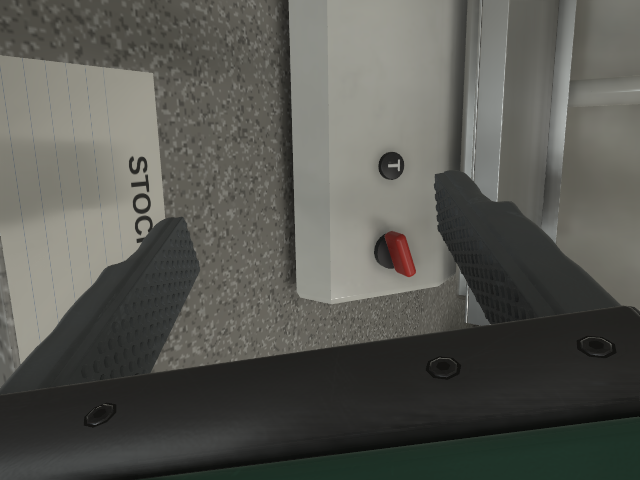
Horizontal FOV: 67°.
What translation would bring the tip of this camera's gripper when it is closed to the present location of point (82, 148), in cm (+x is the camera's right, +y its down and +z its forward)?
(-10.0, -3.3, 2.3)

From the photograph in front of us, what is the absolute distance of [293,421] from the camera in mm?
63

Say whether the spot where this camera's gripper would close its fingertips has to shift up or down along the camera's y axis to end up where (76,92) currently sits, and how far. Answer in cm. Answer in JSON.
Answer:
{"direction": "up", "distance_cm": 5.6}

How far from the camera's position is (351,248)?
0.313 metres

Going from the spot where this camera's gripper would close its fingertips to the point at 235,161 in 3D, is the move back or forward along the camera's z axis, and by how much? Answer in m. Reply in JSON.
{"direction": "forward", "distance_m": 0.100}

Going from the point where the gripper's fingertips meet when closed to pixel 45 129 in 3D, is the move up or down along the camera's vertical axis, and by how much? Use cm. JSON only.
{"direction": "up", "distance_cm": 3.9}

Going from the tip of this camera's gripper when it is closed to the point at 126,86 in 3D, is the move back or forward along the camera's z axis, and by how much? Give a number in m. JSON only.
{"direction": "forward", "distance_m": 0.037}

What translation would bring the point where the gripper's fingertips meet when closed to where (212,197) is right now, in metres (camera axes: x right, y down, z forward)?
(-0.058, -0.018, 0.088)

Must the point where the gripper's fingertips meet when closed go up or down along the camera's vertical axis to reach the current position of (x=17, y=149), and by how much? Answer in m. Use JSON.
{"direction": "up", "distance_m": 0.029}

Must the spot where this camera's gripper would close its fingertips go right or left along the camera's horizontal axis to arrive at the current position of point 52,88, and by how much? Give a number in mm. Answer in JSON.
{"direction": "left", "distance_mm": 106}

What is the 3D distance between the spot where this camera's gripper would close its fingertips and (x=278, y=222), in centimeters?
14.1

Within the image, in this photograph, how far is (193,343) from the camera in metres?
0.273

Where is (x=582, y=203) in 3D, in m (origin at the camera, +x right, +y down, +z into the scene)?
(0.338, -0.047, 0.620)

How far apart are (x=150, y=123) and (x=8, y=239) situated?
83 mm

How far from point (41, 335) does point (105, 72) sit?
0.117 metres

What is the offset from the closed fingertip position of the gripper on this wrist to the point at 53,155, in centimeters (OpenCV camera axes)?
(-10.7, -2.9, 1.4)

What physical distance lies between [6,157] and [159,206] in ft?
0.238

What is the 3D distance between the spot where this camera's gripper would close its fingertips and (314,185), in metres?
0.122

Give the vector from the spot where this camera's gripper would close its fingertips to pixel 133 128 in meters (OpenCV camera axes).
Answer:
(-0.085, -0.046, 0.042)

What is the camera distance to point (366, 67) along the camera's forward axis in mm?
294
